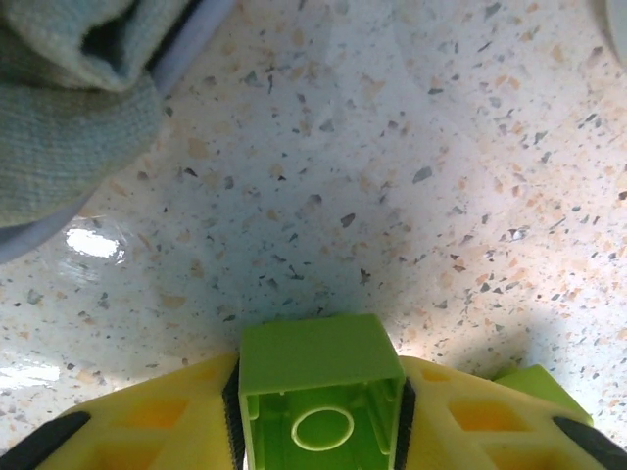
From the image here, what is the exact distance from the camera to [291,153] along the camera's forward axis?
7.6 cm

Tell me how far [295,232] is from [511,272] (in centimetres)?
5.8

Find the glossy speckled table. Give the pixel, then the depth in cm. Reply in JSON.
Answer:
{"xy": [411, 147], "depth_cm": 7.9}

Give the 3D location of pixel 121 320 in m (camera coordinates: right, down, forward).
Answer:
(-0.043, 0.019, 0.085)

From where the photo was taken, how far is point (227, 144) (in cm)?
7.3

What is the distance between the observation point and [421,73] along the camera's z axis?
73 millimetres

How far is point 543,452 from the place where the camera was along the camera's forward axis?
0.056 m

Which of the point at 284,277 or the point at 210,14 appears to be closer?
the point at 210,14

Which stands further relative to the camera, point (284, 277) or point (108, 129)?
point (284, 277)

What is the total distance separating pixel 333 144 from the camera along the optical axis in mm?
76

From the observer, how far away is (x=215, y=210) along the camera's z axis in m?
0.078

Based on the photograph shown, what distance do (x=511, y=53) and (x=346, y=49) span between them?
3.4 cm

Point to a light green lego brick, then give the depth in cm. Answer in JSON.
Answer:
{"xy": [312, 357], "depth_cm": 7.7}

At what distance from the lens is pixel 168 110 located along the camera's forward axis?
0.069 m

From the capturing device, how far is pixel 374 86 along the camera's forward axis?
73mm

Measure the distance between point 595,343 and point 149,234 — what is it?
0.128m

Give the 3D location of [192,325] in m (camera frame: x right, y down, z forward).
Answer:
(-0.028, 0.021, 0.088)

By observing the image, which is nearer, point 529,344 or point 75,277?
point 75,277

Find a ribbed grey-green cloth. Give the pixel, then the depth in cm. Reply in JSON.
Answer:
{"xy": [69, 98], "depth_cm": 4.6}

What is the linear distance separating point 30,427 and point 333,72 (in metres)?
0.109
